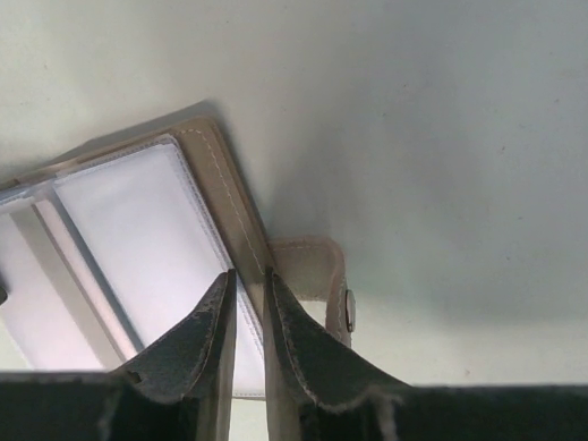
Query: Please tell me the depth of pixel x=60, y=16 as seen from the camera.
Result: Approximately 14.2 centimetres
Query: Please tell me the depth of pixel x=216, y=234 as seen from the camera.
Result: Approximately 14.7 centimetres
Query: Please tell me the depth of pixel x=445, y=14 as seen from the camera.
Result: Approximately 10.2 centimetres
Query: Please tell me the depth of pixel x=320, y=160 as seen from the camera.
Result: Approximately 12.8 centimetres
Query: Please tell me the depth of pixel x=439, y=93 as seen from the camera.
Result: Approximately 10.9 centimetres
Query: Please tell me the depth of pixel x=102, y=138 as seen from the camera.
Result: Approximately 15.7 centimetres
